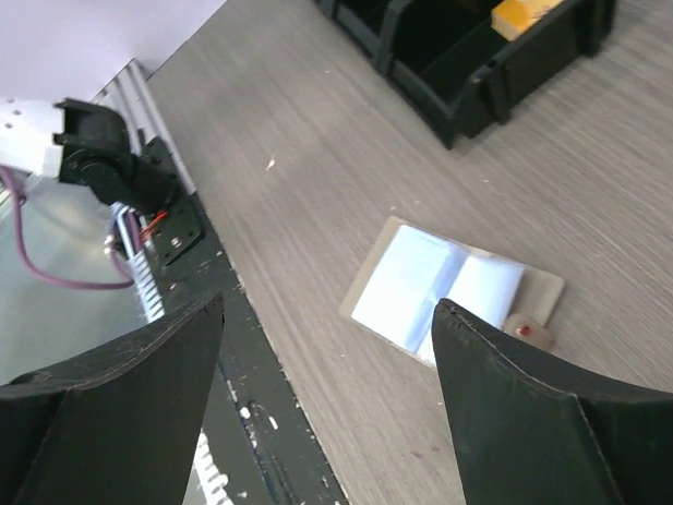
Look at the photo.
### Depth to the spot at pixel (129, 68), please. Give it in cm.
70.3 cm.

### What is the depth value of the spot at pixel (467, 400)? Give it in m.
0.109 m.

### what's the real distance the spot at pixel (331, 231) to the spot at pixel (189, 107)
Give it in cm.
32.1 cm.

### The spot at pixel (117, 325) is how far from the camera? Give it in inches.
20.4 in.

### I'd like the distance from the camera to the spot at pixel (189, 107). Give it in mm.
595 mm.

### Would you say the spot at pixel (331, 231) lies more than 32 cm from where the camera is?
Yes.

